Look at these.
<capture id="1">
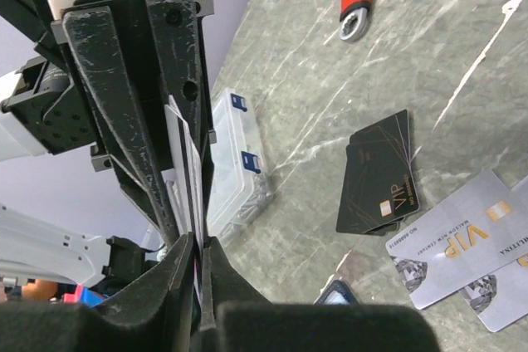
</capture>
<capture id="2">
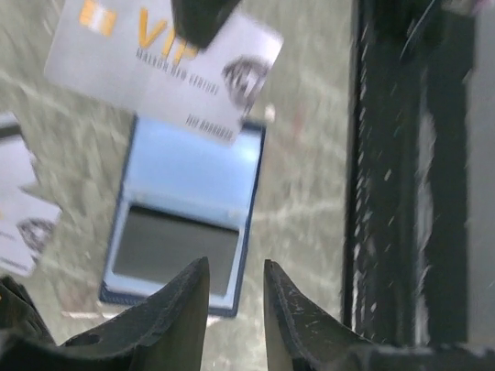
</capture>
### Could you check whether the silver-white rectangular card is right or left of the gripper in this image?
left

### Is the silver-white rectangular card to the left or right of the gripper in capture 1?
right

